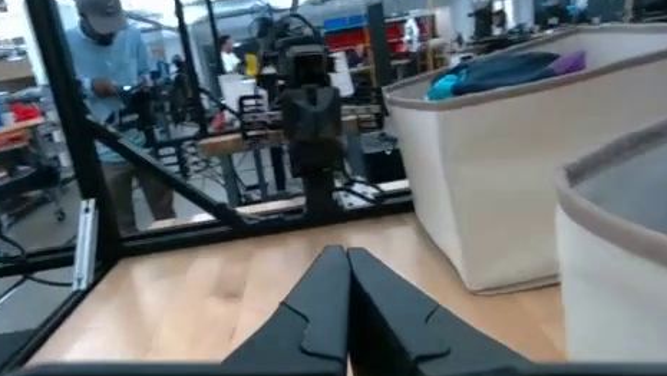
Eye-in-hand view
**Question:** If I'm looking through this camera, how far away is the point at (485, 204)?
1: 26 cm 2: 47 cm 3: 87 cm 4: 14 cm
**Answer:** 2

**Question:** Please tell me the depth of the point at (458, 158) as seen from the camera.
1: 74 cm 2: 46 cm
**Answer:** 2

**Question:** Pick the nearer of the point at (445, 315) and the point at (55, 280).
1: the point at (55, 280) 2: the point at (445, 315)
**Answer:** 2

